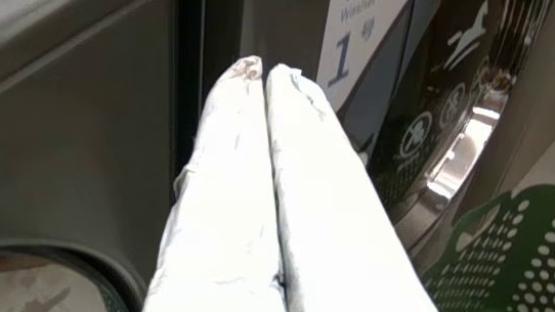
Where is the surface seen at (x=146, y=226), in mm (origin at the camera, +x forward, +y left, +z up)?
(407, 83, -43)

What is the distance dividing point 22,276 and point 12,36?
0.457 ft

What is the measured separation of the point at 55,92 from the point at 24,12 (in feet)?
0.151

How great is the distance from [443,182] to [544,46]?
28.6cm

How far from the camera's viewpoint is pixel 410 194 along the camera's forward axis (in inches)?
32.87

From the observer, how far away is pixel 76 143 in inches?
11.91

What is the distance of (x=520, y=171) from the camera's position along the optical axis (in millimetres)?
1370

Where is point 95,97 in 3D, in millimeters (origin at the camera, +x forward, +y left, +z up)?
(299, 85, 27)

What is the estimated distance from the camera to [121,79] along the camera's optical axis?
0.310 meters

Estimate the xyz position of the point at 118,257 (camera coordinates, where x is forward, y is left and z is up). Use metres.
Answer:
(0.394, 0.098, -0.061)

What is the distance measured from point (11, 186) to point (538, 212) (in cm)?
95.5

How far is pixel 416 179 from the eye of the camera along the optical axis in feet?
2.696

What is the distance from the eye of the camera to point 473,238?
3.279 feet

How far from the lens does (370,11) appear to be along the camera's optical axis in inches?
17.88

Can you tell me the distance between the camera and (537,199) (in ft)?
3.499

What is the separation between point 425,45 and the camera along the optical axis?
0.600 m
